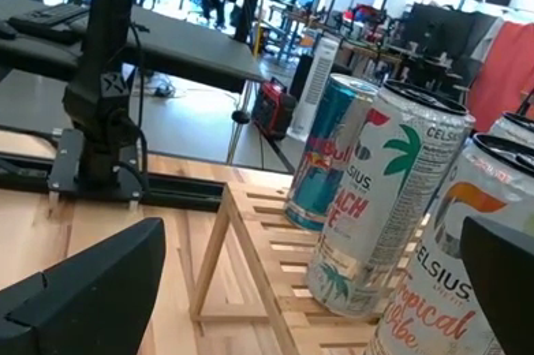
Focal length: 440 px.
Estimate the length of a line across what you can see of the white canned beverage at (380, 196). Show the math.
Physical span ≈ 15.6 cm
Endpoints: (326, 305), (431, 95)
Apparent span = √((431 − 326)² + (305 − 95)²) = 235 px
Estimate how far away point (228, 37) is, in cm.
150.3
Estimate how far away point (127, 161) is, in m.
0.715
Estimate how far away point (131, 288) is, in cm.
8.6
